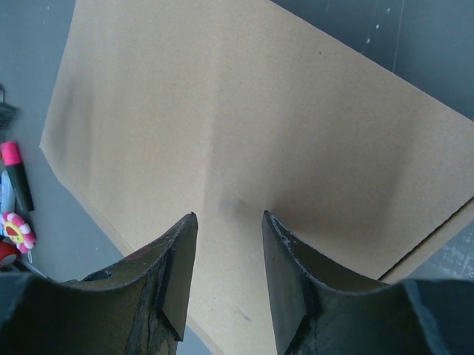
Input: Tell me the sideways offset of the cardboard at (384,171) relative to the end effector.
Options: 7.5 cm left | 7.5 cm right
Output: 7.5 cm right
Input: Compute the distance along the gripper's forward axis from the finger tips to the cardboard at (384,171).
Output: 1.3 cm
